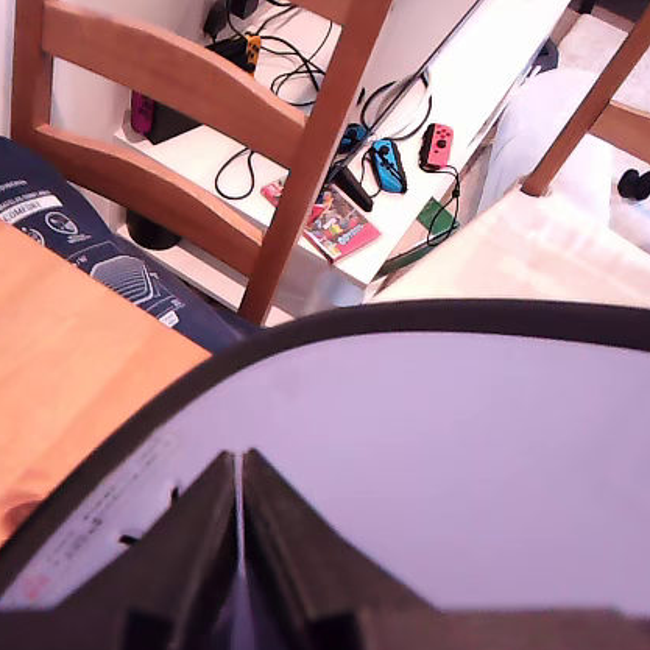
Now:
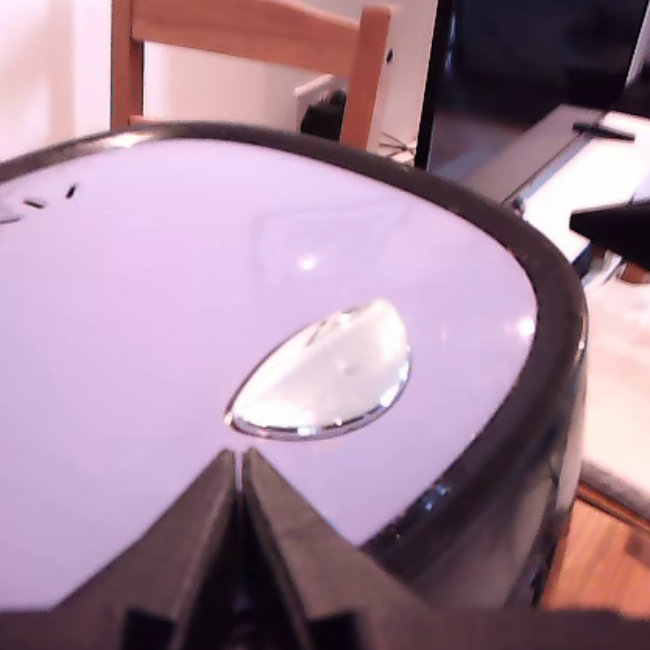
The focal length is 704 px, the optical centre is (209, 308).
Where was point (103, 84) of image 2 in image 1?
[4, 19]
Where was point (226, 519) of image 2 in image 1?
on the gripper
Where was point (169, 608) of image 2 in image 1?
on the gripper
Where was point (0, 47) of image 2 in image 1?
out of view
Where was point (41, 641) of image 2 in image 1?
on the gripper
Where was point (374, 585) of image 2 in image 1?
on the gripper
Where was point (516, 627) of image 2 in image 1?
on the gripper
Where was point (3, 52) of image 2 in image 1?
out of view
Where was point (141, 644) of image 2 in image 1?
on the gripper
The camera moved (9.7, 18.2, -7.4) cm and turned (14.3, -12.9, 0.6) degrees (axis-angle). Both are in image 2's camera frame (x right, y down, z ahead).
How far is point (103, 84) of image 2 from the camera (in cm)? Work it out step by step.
Same point in image 1: (4, 19)
Lens distortion: small
With the camera's turn undone = (4, 19) rotated by (-14.3, 12.9, -0.6) degrees = (174, 217)
Shift in y = 217 - 84 = 133 px
Pixels from centre = 217 - 308 = -91 px
Depth = (focal length * move down - pixels from centre * move ahead) / shift = (704 * 18.2 - (-91) * (-7.4)) / 133 = (12812.8 - 673.4) / 133 = 12139.4 / 133 = 91.3 cm
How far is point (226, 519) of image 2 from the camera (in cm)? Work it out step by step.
Same point in image 1: it moves with the camera, so can't triangulate
Depth by eye ~ 10.7 cm
